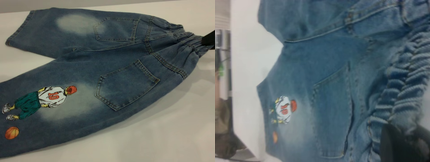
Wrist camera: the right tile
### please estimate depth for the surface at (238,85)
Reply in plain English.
The camera's distance to the surface at (238,85) comes out to 73.6cm.

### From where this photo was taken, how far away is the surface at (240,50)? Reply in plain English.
The range from the camera to the surface at (240,50) is 70.2cm.

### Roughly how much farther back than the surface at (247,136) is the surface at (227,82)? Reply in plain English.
Seen from the camera, the surface at (227,82) lies further off than the surface at (247,136) by about 88.4cm.

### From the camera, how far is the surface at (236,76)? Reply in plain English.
Along the camera's viewing axis, the surface at (236,76) is 75.1cm out.

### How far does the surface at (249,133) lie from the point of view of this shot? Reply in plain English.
The camera is separated from the surface at (249,133) by 66.9cm.

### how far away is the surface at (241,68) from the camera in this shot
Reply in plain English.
In this image, the depth of the surface at (241,68) is roughly 69.9cm.

